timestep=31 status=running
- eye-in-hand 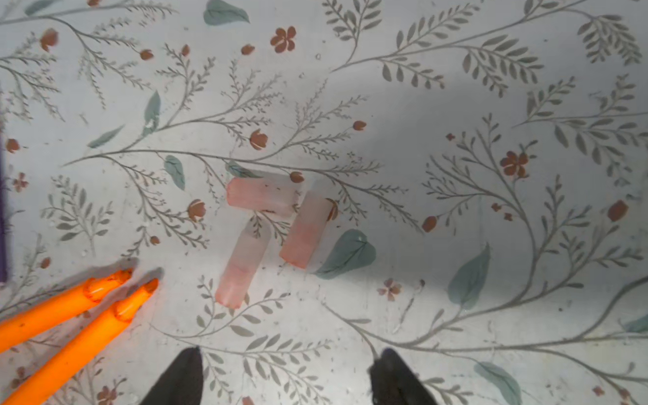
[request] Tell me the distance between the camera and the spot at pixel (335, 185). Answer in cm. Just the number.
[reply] 18.4
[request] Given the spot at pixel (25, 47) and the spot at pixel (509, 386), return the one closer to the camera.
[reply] spot at pixel (509, 386)
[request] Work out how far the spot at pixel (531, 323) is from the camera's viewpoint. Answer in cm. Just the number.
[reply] 17.1
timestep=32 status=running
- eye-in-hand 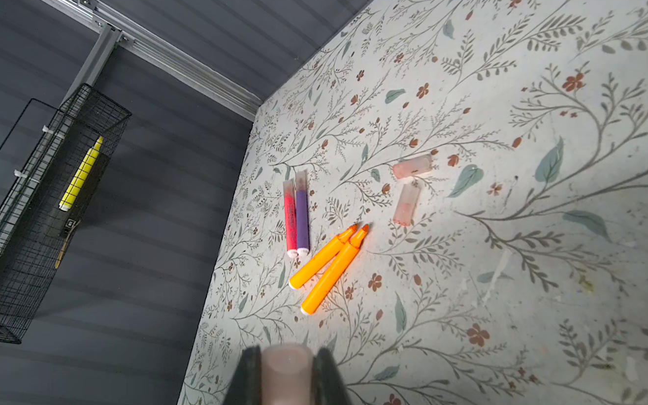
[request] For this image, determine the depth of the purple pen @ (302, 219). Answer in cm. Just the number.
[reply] 46.1
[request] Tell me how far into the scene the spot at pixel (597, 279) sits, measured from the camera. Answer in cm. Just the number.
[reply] 20.8
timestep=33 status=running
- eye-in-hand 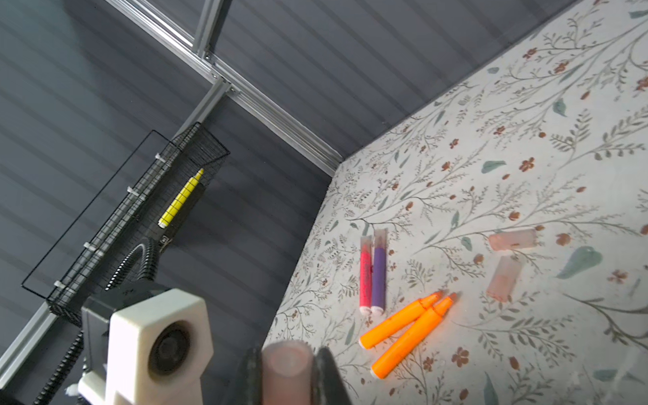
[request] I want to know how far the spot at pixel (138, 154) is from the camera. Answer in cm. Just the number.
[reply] 68.2
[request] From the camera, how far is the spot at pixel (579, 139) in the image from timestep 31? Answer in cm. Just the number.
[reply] 17.7
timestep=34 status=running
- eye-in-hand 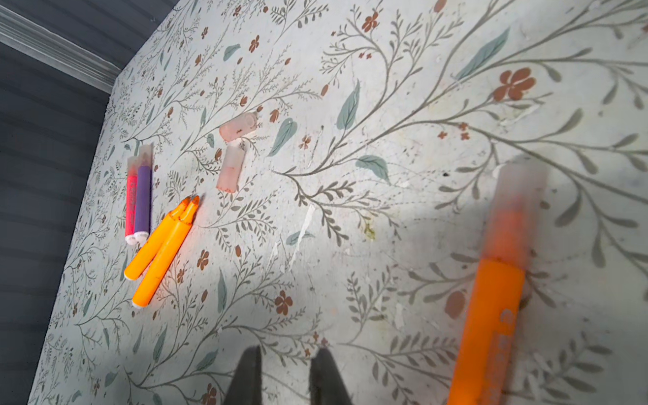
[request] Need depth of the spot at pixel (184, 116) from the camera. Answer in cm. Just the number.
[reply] 38.0
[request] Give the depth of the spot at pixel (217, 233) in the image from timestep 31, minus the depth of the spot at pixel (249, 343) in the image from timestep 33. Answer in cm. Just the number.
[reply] -52.7
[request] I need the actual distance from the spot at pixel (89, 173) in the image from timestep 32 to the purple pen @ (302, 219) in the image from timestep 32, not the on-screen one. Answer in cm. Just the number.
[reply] 34.5
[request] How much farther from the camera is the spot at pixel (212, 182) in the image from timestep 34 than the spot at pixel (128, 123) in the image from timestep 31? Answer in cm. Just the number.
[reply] 10.3
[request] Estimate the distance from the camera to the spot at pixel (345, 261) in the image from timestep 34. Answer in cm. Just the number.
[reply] 18.7
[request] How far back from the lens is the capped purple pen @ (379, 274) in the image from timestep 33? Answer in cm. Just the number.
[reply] 47.0
